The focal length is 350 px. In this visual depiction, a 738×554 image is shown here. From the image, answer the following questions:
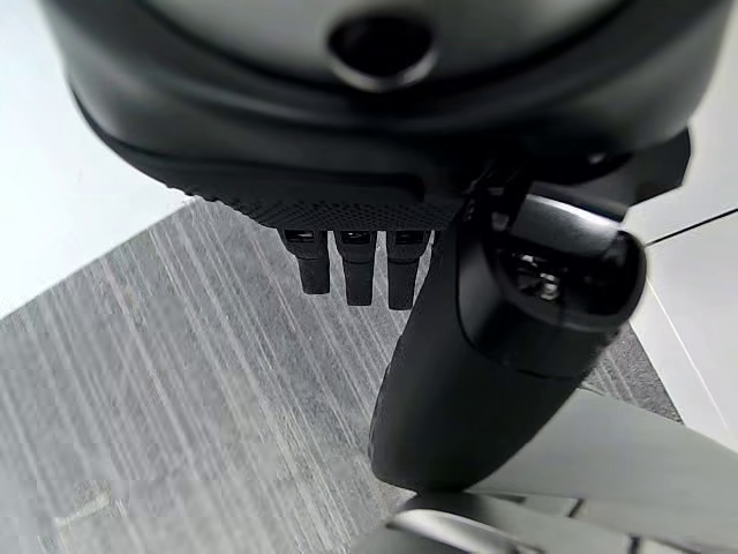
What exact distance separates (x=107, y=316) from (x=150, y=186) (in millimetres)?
252

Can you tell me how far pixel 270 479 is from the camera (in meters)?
0.58

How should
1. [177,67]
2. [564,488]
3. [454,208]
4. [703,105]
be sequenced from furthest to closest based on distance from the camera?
[703,105], [564,488], [454,208], [177,67]

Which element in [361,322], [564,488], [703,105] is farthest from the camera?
[361,322]

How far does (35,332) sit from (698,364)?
100.6cm

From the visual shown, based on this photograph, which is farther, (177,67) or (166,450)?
(166,450)

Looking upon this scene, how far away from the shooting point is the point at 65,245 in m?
0.60

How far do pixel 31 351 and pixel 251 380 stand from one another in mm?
418

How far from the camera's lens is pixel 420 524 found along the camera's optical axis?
0.312ft

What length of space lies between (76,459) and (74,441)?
32mm

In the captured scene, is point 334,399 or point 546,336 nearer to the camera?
point 546,336

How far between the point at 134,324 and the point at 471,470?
695 mm

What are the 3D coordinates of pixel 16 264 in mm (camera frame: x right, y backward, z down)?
(-631, -589, -47)

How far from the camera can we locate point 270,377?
1.910 feet

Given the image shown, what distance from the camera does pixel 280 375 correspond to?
58.0 cm

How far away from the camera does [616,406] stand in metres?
0.11

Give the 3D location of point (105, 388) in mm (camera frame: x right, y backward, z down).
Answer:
(-489, -609, 168)

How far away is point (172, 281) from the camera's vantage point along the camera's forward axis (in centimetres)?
60.1

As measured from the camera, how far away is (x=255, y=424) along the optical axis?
58.6 cm

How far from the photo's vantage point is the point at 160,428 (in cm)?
60.0

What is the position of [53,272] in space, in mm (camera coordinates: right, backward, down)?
(-615, -644, -35)

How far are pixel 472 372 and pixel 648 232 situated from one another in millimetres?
405

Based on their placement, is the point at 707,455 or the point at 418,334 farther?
the point at 707,455
